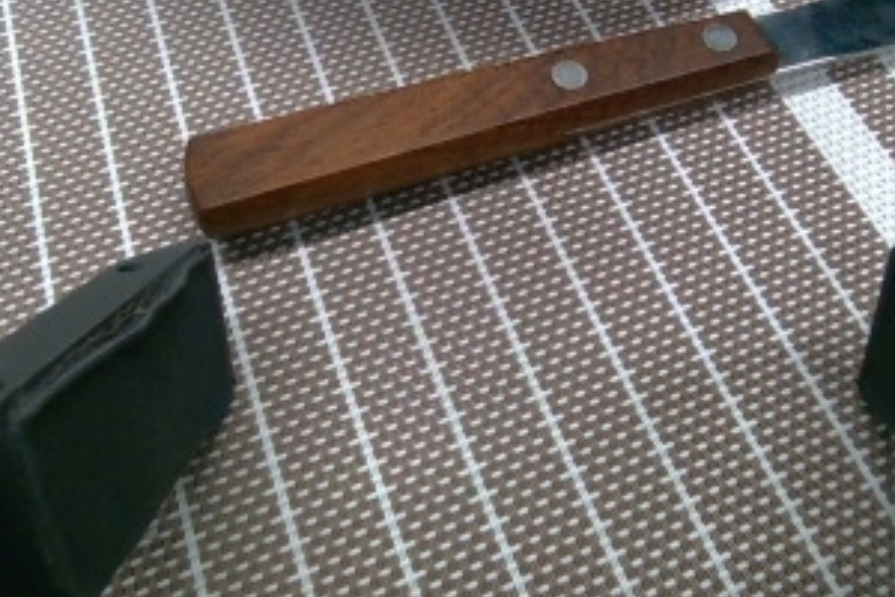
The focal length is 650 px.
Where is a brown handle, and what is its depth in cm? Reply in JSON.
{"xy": [296, 165], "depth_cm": 9.2}
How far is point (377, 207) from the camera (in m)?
0.107
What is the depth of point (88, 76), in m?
0.117
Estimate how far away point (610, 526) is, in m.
0.088
